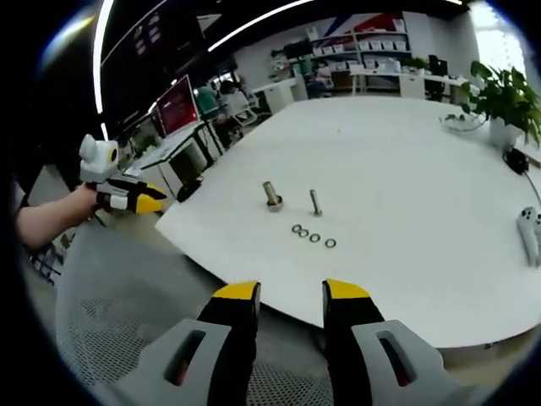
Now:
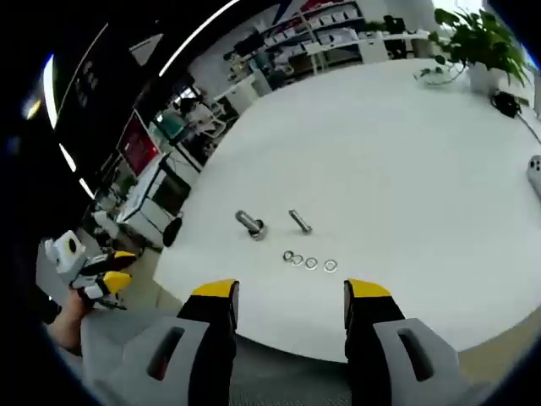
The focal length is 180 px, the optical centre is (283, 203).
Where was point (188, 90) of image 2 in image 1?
[228, 74]
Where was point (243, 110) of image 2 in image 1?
[279, 108]
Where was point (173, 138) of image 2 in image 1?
[206, 114]
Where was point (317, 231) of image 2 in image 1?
[327, 214]
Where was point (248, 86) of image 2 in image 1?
[287, 88]
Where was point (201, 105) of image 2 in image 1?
[240, 92]
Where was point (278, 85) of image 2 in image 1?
[315, 95]
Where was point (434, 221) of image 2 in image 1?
[424, 229]
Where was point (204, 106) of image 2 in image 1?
[243, 94]
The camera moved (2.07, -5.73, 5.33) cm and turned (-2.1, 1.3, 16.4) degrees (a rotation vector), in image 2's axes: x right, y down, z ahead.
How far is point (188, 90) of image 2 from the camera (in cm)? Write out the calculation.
Match in image 1: (228, 74)
Lens distortion: too large to triangulate
Depth ≈ 398.8 cm
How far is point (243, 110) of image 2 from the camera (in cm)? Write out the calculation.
Match in image 1: (279, 108)
Lens distortion: too large to triangulate
Depth ≈ 305.7 cm
